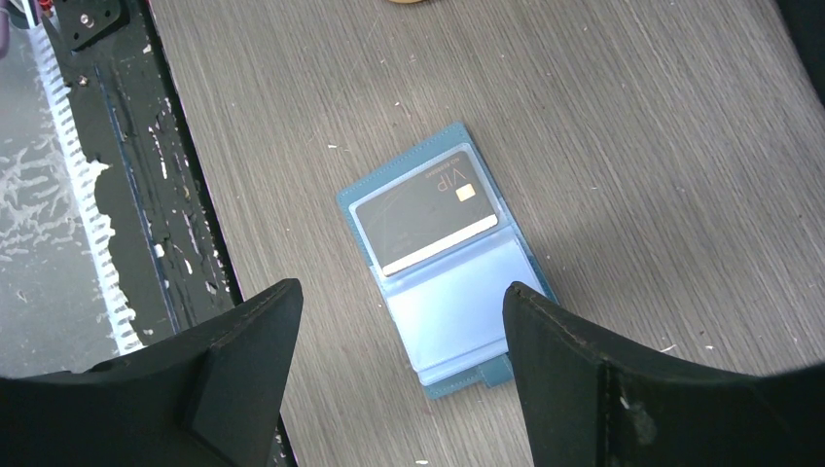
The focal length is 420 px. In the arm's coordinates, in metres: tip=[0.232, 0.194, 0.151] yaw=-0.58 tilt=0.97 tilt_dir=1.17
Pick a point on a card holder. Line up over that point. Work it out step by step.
Card holder: pixel (439, 238)
Spot straight below the gripper: (452, 280)
Offset right in the image ≈ -0.009 m
Offset up in the image ≈ 0.027 m
Image right, in the arm's axes = (cos(yaw), sin(yaw)) = (cos(-0.58), sin(-0.58)) = (0.836, -0.548)
Image up, in the arm's axes = (-sin(yaw), cos(yaw)) = (0.548, 0.836)
Move = offset right · image right + offset up · image up = -0.009 · (0.836, -0.548) + 0.027 · (0.548, 0.836) = (0.007, 0.028) m
Target = tip + move = (0.232, 0.194) + (0.007, 0.028) = (0.239, 0.222) m
Length of the move = √(0.007² + 0.028²) = 0.029 m
Lined up before the move (within 0.02 m)? 0.029 ≥ 0.02, so no
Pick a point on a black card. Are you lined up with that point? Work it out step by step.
Black card: pixel (434, 211)
Spot straight below the gripper: (452, 280)
Offset right in the image ≈ -0.012 m
Offset up in the image ≈ 0.046 m
Image right, in the arm's axes = (cos(yaw), sin(yaw)) = (cos(-0.58), sin(-0.58)) = (0.836, -0.548)
Image up, in the arm's axes = (-sin(yaw), cos(yaw)) = (0.548, 0.836)
Move = offset right · image right + offset up · image up = -0.012 · (0.836, -0.548) + 0.046 · (0.548, 0.836) = (0.015, 0.045) m
Target = tip + move = (0.232, 0.194) + (0.015, 0.045) = (0.247, 0.239) m
Length of the move = √(0.015² + 0.045²) = 0.047 m
Lined up (within 0.02 m)? 0.047 ≥ 0.02, so no
